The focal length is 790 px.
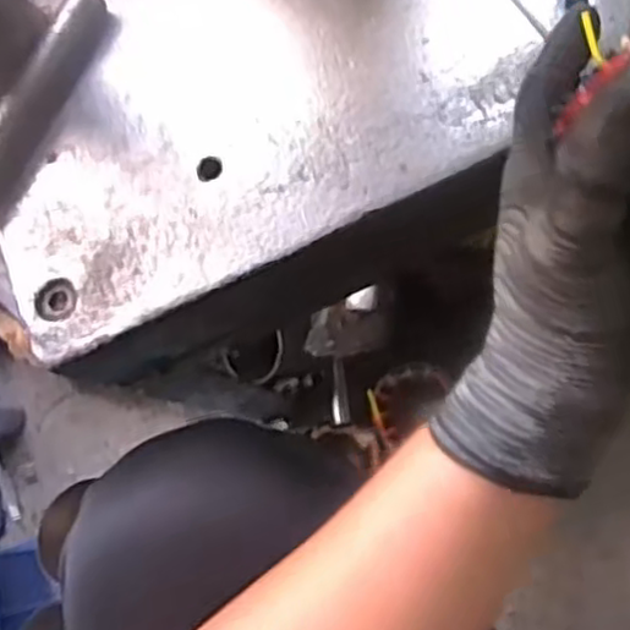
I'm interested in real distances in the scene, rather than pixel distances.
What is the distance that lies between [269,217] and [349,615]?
0.206m

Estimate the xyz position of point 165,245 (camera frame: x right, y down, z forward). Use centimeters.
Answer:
(-7.5, -3.9, 44.0)

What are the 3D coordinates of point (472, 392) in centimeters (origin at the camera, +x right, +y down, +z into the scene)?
(6.0, 2.8, 29.8)

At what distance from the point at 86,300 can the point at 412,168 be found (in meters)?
0.182

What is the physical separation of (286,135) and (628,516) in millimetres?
560

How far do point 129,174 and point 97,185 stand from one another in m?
0.017

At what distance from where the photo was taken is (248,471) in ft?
1.358

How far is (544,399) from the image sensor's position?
10.85 inches

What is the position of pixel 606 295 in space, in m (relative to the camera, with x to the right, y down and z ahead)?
(0.102, -0.006, 0.266)

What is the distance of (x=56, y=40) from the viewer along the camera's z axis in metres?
0.453

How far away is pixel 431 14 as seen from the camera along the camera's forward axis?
1.404 ft

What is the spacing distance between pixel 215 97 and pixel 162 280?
0.350 feet

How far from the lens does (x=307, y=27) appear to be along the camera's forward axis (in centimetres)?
44.6

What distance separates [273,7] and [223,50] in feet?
0.125

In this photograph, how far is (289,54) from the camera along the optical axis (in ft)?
1.463

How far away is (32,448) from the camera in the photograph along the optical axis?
35.93 inches

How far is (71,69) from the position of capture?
461 millimetres

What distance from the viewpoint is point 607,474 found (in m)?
0.789
